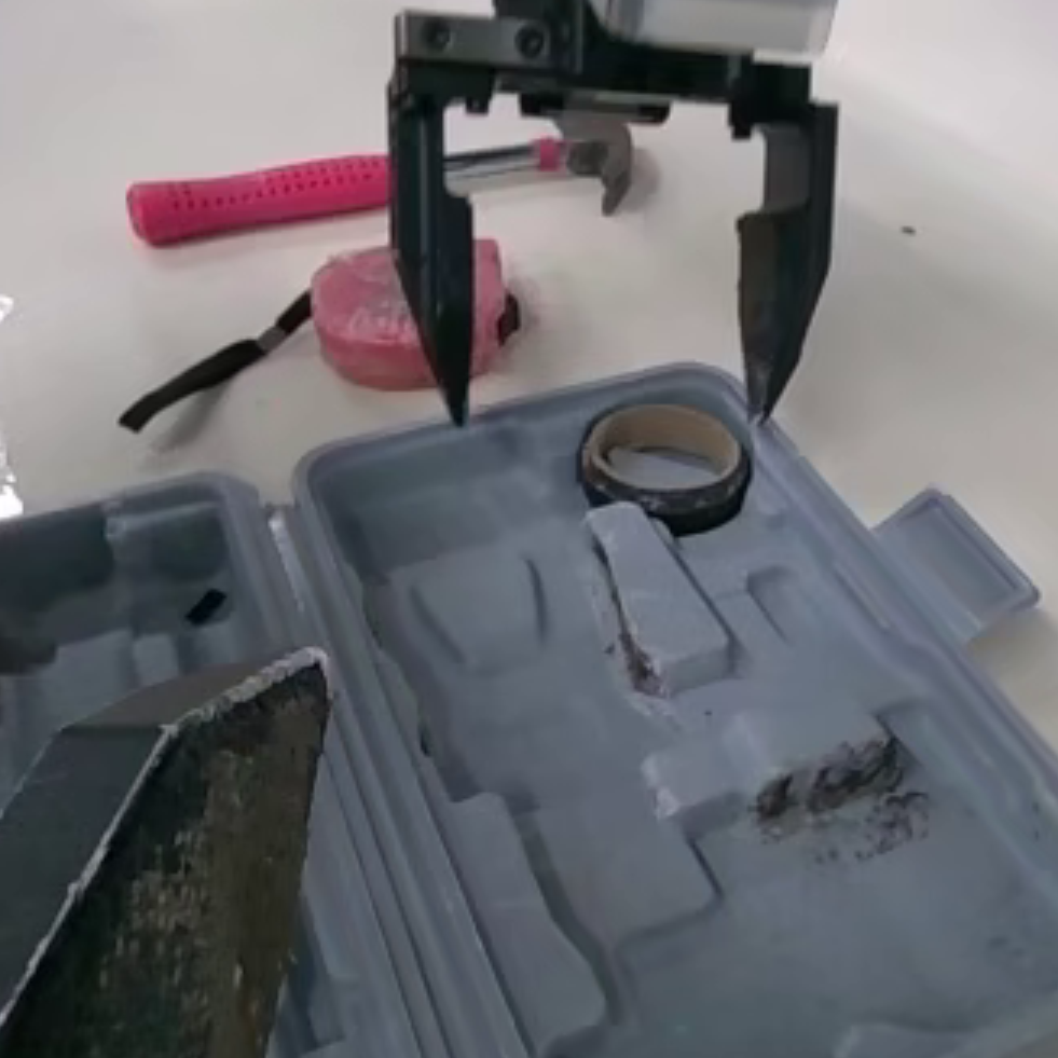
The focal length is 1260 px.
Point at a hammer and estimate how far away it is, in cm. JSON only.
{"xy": [325, 189], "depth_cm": 43.1}
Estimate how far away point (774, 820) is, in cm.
24.7
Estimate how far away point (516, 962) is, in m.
0.216
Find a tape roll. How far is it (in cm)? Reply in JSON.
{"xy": [684, 506], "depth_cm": 30.1}
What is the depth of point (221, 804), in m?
0.078
